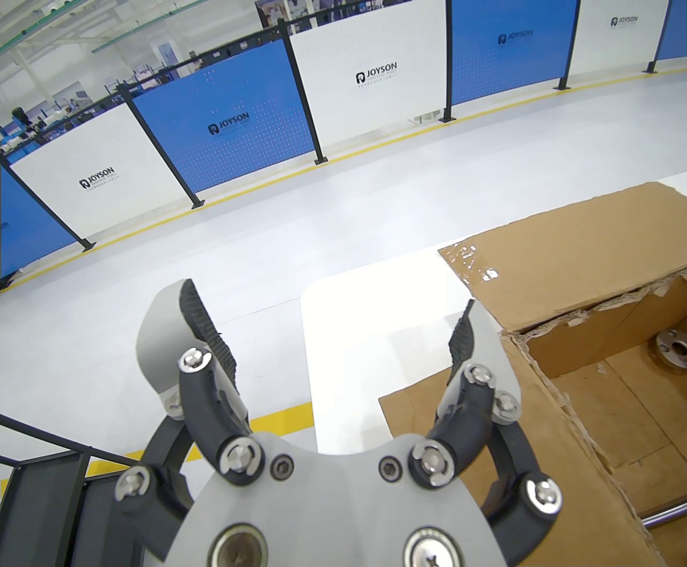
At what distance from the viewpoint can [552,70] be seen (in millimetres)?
2456

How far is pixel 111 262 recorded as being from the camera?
2.339 m

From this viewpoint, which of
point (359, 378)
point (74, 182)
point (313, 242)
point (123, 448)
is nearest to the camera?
point (359, 378)

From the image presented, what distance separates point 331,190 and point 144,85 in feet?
5.902

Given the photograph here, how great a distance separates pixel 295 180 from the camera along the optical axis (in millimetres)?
2519

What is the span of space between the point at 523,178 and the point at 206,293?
7.645 ft

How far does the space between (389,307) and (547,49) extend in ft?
12.247

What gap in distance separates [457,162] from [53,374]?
3.293 metres

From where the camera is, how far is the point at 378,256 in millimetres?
1554

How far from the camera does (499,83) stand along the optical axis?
2.480 meters

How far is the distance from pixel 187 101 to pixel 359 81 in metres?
1.535

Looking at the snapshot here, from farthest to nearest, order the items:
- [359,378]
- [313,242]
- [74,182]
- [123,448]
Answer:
[74,182] > [313,242] > [123,448] > [359,378]

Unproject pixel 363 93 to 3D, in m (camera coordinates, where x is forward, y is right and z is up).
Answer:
(2.332, 0.287, 1.817)

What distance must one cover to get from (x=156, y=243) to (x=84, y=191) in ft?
3.245

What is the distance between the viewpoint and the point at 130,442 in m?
1.129

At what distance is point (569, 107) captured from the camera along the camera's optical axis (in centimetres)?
231.3

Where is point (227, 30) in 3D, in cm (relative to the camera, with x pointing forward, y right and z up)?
(353.2, -155.5, 381.2)

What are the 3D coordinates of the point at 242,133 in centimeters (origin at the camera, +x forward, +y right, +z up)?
(236.7, -84.7, 145.4)

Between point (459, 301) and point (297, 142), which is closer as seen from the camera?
point (459, 301)

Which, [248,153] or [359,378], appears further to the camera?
[248,153]

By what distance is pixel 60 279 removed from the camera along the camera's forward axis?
2.394 m

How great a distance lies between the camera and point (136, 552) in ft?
2.521
